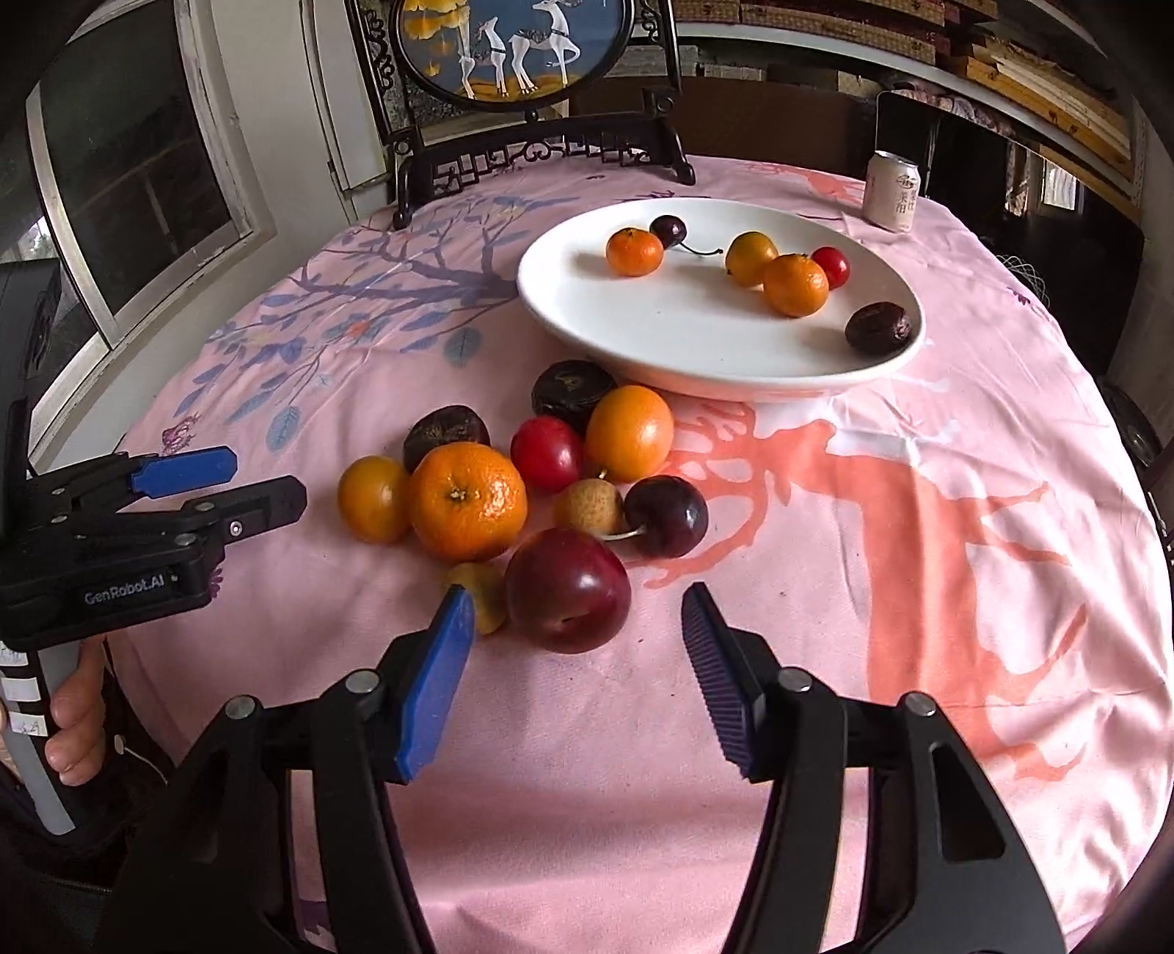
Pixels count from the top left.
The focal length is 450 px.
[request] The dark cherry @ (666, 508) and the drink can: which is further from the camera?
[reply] the drink can
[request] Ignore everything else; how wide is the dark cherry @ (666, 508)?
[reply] 2.8cm
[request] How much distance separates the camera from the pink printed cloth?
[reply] 14.8cm
